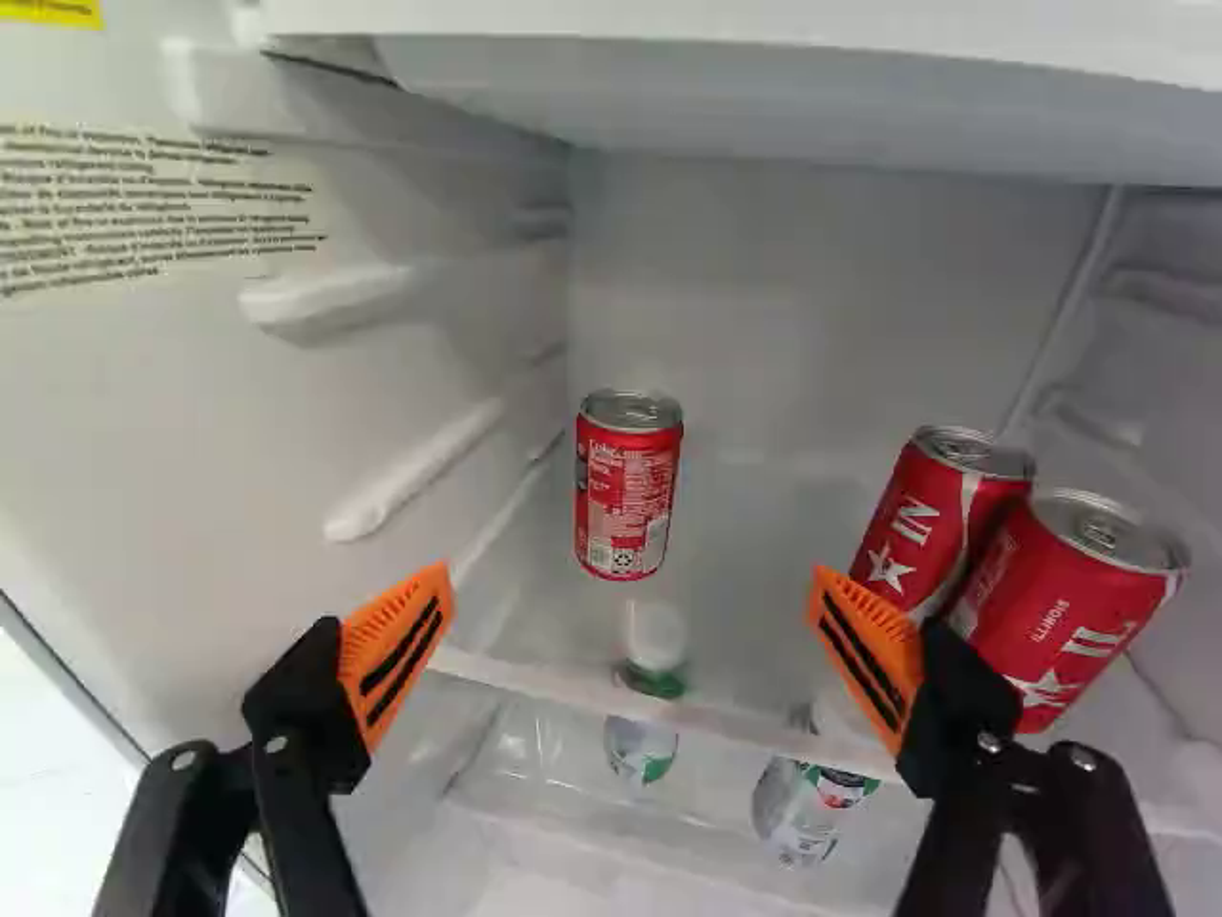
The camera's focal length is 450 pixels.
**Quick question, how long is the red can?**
10.9 cm

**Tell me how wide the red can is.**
5.6 cm

